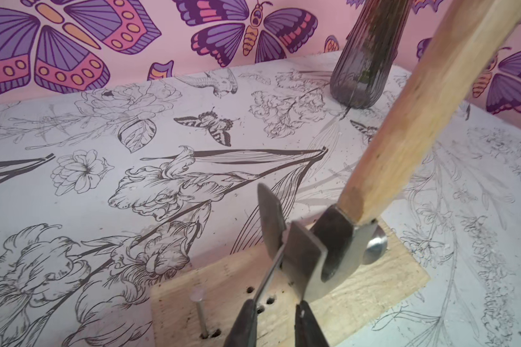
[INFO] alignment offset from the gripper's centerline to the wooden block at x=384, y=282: right: 3.3 in / down: 2.0 in
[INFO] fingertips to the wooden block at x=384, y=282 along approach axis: 2.3 in
